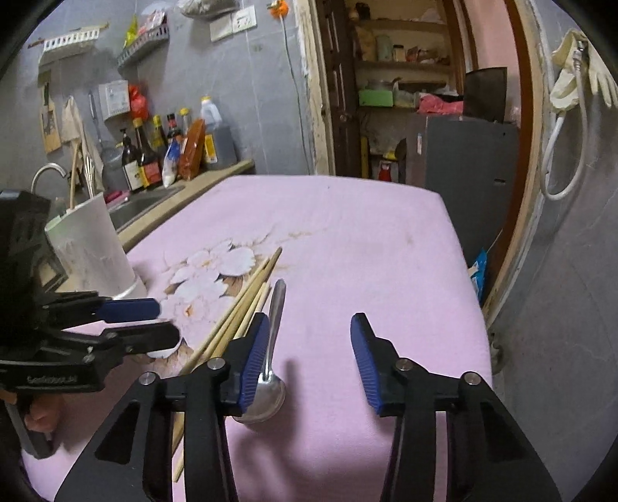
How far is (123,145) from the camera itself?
65.8 centimetres

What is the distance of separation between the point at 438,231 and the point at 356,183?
19.4 cm

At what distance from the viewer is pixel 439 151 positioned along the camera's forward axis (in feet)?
2.66

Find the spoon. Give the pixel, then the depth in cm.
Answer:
[276, 309], 19.6 cm

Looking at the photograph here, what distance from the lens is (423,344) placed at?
0.491 ft

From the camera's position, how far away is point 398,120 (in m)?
1.52

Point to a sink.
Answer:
(143, 205)

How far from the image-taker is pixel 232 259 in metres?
0.26

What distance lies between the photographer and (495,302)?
73.6 cm

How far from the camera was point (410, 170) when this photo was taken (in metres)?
1.19

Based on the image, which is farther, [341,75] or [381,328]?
[341,75]

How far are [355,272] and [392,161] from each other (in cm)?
161.5

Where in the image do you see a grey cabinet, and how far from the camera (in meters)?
(467, 155), 0.775 meters

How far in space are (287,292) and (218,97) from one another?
0.75m

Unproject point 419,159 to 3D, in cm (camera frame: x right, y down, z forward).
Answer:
(53.3, -46.5, 96.5)

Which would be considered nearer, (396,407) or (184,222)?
(396,407)

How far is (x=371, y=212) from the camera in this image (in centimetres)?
32.2

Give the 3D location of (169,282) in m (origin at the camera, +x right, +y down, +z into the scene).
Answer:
(-0.160, 0.028, 0.244)

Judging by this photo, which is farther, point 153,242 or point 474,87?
point 474,87

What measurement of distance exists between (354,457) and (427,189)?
1.06m
